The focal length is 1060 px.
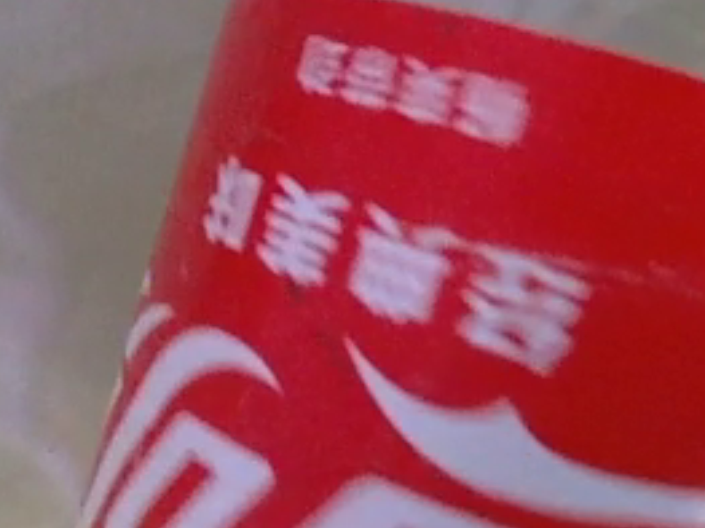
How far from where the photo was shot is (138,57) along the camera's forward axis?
109 millimetres

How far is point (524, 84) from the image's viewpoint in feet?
0.203

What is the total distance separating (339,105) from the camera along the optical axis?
6.8 centimetres

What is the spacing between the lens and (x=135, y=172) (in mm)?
110

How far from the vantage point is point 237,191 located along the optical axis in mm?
73

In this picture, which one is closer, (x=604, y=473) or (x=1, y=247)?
(x=604, y=473)

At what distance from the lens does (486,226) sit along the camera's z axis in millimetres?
62

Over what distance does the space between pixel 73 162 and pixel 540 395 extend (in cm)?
6.6

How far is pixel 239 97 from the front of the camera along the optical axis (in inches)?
3.01

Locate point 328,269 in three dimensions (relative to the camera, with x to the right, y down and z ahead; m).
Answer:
(-0.001, 0.000, 0.066)

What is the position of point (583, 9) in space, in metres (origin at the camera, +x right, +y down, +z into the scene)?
(0.024, -0.026, 0.107)

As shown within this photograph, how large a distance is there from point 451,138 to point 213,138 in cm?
2.3

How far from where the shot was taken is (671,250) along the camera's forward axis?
59 mm

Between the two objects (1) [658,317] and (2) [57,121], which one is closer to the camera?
(1) [658,317]

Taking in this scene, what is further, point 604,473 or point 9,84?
point 9,84

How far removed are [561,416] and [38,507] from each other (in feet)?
0.233
